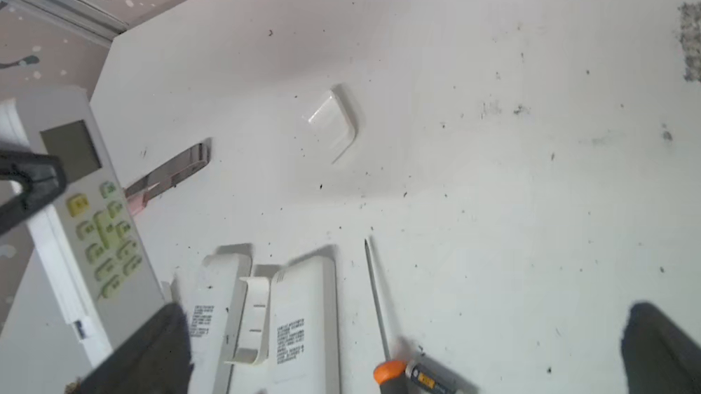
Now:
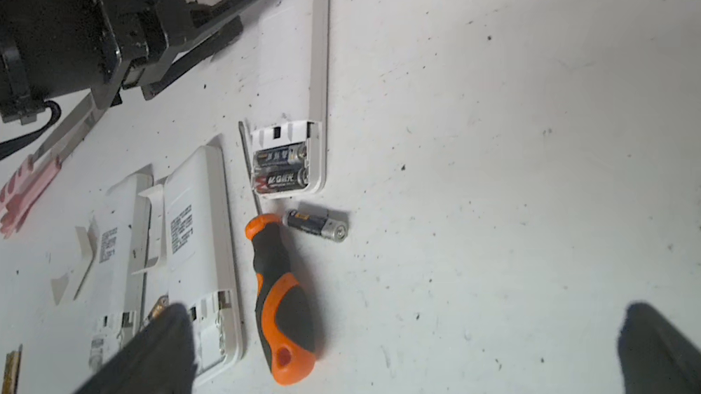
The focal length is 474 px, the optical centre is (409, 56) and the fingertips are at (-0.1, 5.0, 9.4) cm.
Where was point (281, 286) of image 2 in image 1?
out of view
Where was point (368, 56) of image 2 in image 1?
[514, 229]
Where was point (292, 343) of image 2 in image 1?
out of view
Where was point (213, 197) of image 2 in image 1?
[326, 315]
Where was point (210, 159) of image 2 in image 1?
[326, 272]
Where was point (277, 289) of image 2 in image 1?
out of view
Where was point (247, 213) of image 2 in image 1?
[363, 346]
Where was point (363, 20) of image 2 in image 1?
[511, 189]
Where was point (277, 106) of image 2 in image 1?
[406, 237]
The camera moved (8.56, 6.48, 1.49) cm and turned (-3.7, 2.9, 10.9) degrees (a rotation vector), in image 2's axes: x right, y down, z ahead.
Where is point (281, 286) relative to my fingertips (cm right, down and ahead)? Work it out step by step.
Same point in image 1: out of view, so can't triangulate
Estimated depth ≈ 23.7 cm
Right of the camera ≈ -6.4 cm
Down from the camera ≈ 10.8 cm
Offset = (right, down, depth) - fingertips = (-6.4, 10.8, 23.7) - (-0.1, 5.0, 9.4) = (-6.3, 5.8, 14.3) cm
Would the fingertips close on that exact spot? no
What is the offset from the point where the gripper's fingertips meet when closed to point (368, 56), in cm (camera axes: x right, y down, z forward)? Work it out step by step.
Same point in image 1: (514, 229)
Lens distortion: small
Without the rotation = (514, 229) rotated by (3.7, -2.9, -10.9) degrees = (514, 174)
Disparity in x = 514 - 368 = 146 px
Pixels from centre = 514 - 409 = 105 px
Depth = (focal length × move right - pixels from centre × move ahead) / disparity = (474 × 8.56 - 105 × 1.49) / 146 = (4057.44 - 156.45) / 146 = 3900.99 / 146 = 26.7 cm
Right of the camera = (x - centre x) × depth / focal length = (368 - 409) × 26.7 / 474 = -2.3 cm
Down from the camera = (y - centre y) × depth / focal length = (56 - 56) × 26.7 / 474 = 0.0 cm
Offset = (right, down, depth) - fingertips = (-2.3, 0.0, 26.7) - (-0.1, 5.0, 9.4) = (-2.2, -5.0, 17.3) cm
Would the fingertips close on that exact spot? no
